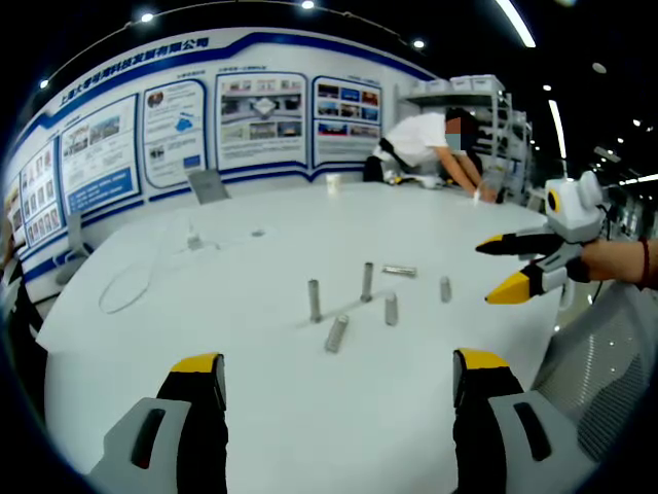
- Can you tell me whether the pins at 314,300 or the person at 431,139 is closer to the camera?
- The pins.
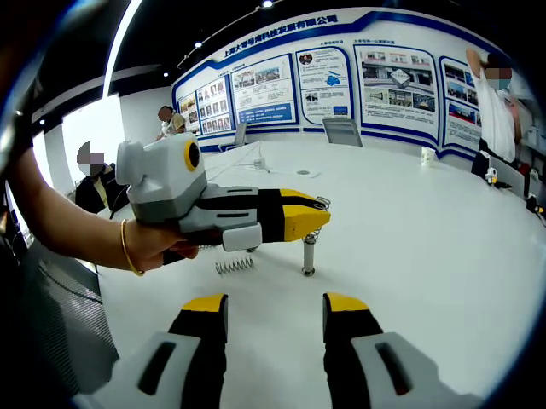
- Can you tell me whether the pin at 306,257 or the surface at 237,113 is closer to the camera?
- The pin at 306,257.
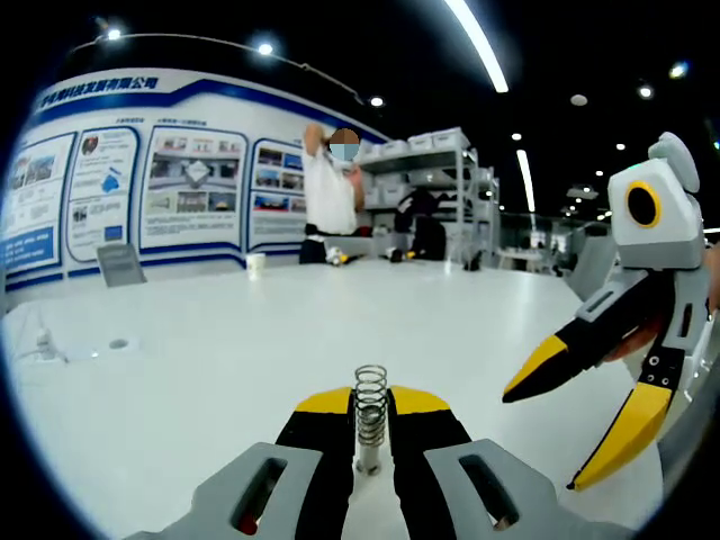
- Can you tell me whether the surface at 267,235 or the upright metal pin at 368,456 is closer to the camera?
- The upright metal pin at 368,456.
